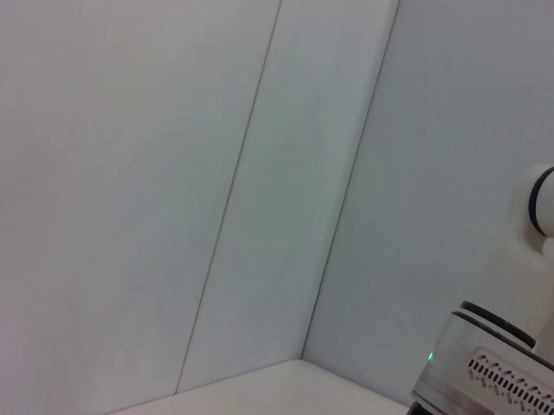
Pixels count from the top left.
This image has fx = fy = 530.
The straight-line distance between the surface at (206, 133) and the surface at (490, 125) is 55.3 cm.
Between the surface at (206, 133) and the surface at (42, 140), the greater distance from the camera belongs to the surface at (206, 133).
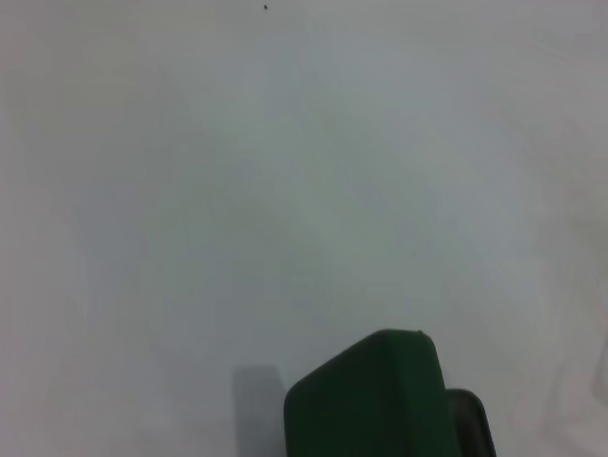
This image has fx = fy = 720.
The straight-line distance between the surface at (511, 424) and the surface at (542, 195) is 12.6 cm.
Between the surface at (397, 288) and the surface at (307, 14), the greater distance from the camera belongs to the surface at (307, 14).
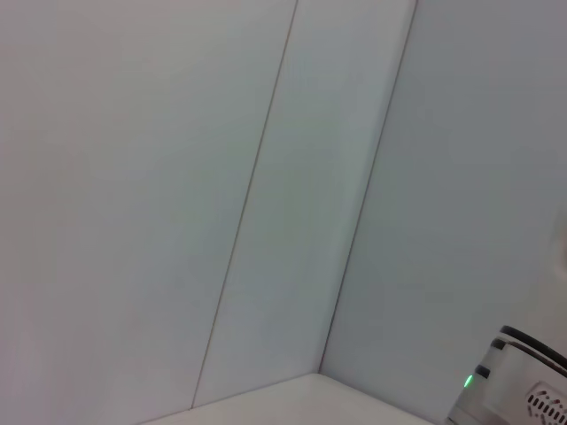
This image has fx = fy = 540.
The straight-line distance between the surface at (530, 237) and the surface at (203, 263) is 56.7 cm.
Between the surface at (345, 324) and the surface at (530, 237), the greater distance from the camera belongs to the surface at (345, 324).
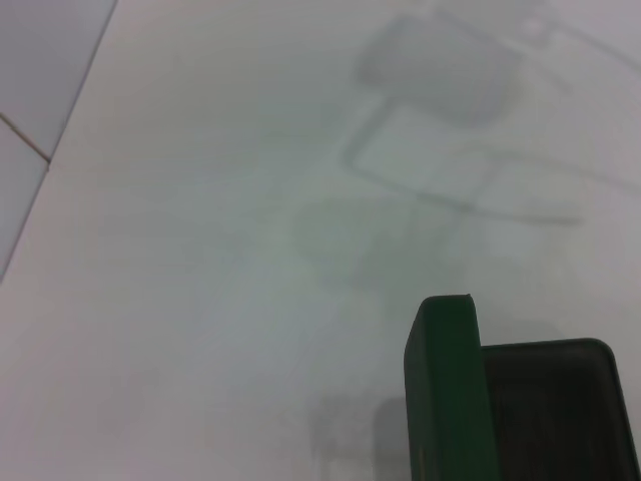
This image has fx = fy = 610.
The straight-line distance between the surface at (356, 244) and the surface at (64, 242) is 20.5 cm.
